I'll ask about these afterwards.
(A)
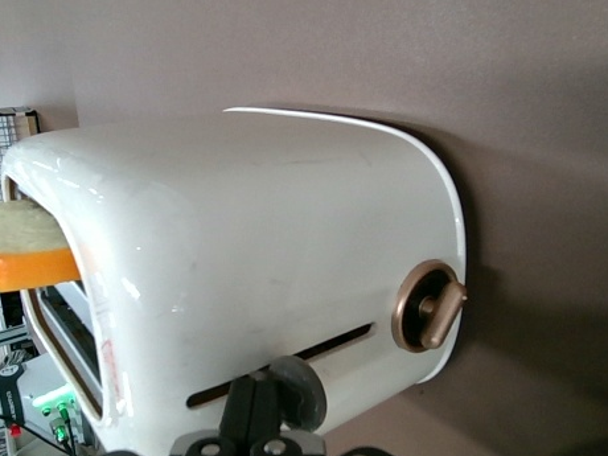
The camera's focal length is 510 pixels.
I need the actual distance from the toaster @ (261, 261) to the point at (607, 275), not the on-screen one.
13.3 centimetres

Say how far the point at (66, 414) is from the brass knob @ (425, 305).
105.8 centimetres

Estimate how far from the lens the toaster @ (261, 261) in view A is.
16.4 centimetres

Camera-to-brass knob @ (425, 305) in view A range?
20.8 centimetres

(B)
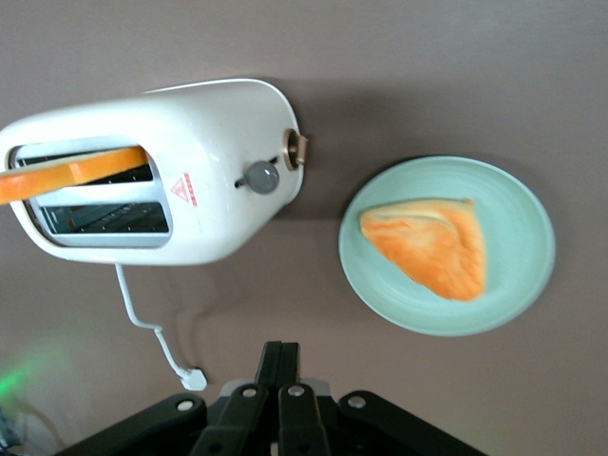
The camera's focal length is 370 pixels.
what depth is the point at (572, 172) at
31.9 centimetres

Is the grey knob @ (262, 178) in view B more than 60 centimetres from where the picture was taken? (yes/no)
no

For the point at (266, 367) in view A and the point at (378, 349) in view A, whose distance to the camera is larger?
the point at (378, 349) in view A

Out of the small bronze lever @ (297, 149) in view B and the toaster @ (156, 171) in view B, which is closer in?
the toaster

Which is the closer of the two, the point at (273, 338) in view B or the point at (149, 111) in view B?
the point at (149, 111) in view B

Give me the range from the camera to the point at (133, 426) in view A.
16.2 centimetres

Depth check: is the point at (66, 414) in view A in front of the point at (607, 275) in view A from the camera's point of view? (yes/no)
no

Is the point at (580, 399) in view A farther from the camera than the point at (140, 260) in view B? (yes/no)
no

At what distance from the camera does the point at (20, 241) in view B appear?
58.4 centimetres

